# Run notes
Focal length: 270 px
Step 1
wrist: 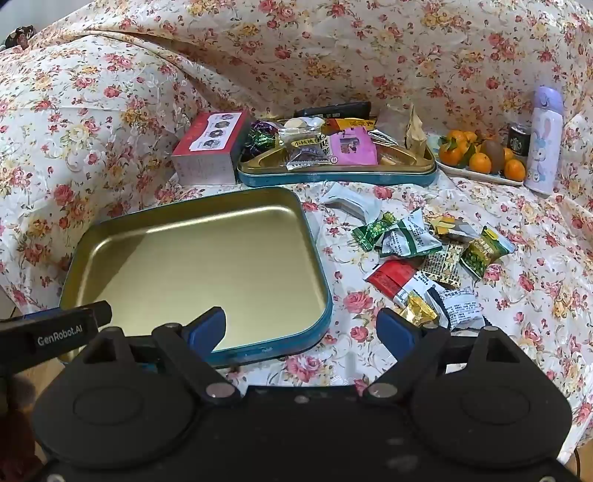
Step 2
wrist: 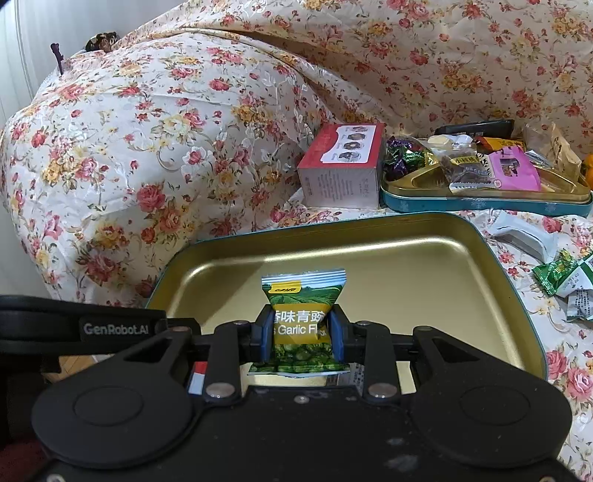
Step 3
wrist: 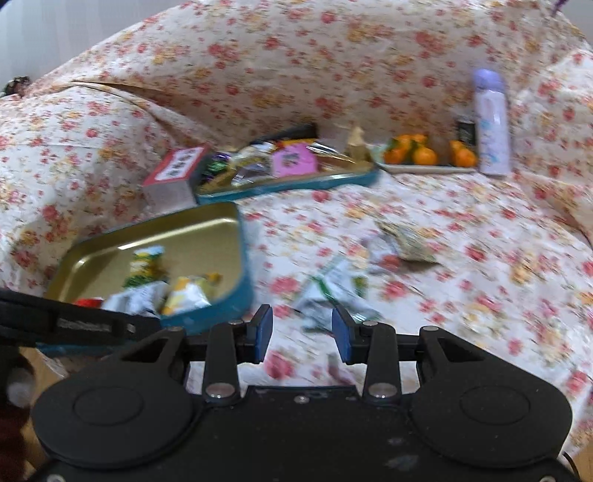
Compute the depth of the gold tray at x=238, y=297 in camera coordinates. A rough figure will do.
about 23 cm
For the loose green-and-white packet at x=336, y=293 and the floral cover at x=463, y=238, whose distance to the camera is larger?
the floral cover
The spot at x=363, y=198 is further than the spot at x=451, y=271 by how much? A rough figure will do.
about 13 cm
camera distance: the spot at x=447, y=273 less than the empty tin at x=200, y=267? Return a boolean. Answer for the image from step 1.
true
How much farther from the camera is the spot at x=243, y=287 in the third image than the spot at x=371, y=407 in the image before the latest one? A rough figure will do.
19 cm
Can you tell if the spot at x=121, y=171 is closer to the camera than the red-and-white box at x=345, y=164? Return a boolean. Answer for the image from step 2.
true
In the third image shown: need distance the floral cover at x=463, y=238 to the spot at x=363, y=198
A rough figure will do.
about 15 cm
